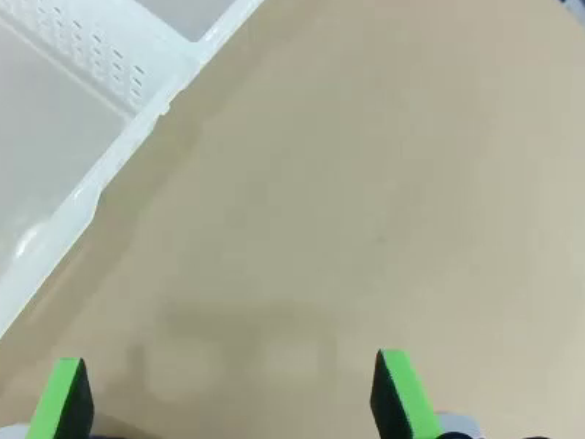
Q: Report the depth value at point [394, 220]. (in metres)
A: ~0.291 metres.
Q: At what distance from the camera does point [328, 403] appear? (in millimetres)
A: ~267 millimetres.
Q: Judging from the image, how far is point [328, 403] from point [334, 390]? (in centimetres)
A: ~0.8 centimetres.
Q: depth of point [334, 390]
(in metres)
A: ~0.269 metres.
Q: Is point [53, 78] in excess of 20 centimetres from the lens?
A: Yep.
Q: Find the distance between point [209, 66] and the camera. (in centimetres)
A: ~27.3 centimetres.
